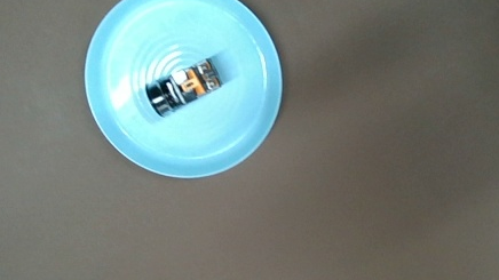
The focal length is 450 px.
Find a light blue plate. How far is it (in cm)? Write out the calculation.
Position in the image: (174, 24)
Edge pixels: (91, 110), (275, 49)
Apparent size = sqrt((275 - 91)^2 + (110 - 49)^2) = 194 px
True size: about 18.5 cm
Distance = focal length * true size / apparent size = 450 * 18.5 / 194 = 42.9 cm
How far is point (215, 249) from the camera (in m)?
0.49
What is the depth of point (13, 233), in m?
0.46
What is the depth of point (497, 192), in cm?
50.1
